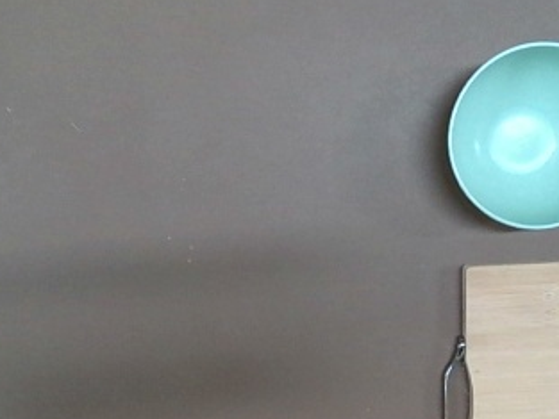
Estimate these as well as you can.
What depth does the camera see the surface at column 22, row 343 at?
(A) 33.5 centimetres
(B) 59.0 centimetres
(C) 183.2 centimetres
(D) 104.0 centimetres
(B)
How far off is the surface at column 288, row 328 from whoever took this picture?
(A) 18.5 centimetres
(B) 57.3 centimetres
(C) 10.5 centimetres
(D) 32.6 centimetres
(B)
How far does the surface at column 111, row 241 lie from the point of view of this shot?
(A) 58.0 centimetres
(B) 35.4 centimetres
(A)
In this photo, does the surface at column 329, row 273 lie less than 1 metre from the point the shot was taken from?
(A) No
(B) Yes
(B)
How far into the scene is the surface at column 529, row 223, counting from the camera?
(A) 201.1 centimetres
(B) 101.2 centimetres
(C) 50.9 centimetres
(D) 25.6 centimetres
(C)
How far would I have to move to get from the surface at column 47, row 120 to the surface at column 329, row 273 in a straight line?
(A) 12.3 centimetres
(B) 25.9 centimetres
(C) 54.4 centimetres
(B)
